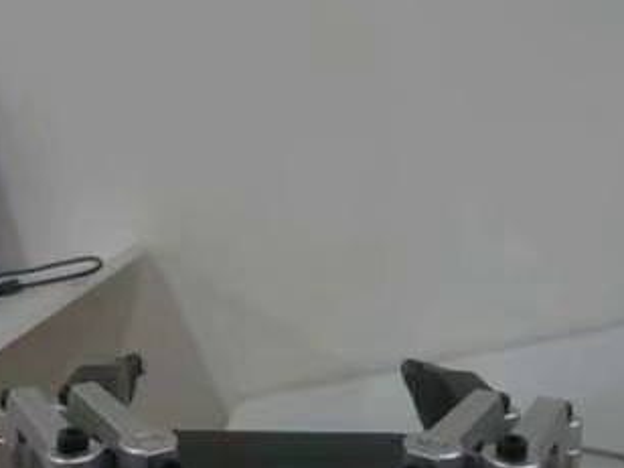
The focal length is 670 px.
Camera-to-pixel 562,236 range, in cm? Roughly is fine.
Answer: 70 centimetres.
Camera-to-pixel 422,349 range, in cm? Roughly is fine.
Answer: 74 centimetres.
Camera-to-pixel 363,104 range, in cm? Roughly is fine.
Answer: 70 centimetres.
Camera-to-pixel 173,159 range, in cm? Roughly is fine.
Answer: 74 centimetres.
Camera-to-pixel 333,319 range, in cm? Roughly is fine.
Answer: 74 centimetres.
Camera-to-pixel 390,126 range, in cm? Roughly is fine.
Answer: 70 centimetres.
